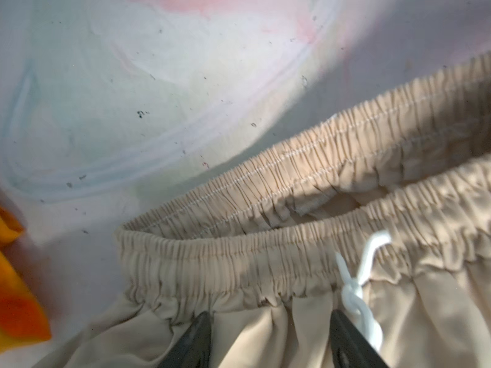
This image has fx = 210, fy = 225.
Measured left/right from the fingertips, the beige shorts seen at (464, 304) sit 89 millimetres to the right.
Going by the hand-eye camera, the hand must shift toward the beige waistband up.
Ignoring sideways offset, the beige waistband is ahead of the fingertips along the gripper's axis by 26 millimetres.
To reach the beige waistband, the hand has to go left.
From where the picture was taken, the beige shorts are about 93 millimetres away.
